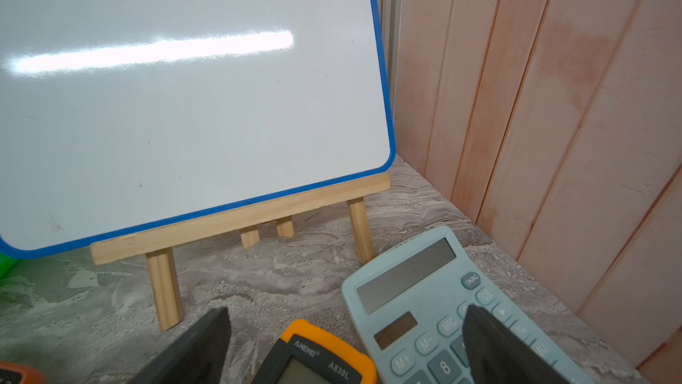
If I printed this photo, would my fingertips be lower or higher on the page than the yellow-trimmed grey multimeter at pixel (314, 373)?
higher
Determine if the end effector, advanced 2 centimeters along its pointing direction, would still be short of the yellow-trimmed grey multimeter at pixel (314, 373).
yes
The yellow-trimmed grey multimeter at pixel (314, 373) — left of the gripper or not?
yes
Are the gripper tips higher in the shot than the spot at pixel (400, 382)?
yes
